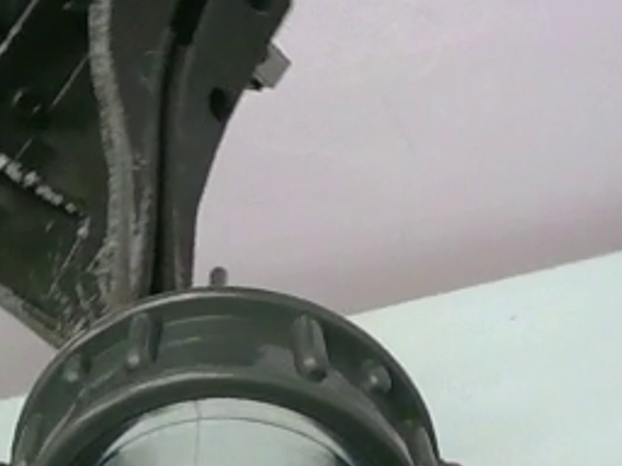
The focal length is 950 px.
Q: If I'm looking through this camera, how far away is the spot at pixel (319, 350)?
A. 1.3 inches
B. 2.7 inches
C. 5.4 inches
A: C
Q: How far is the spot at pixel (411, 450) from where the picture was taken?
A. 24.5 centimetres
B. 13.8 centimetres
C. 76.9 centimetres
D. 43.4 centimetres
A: B
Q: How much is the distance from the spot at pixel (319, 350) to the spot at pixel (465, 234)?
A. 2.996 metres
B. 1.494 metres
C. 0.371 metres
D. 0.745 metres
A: D
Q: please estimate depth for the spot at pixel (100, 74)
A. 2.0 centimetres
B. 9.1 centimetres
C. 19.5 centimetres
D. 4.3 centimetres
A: C
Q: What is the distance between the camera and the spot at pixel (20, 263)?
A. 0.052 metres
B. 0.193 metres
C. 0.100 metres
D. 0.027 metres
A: B
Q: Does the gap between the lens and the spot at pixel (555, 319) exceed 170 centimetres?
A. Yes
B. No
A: B
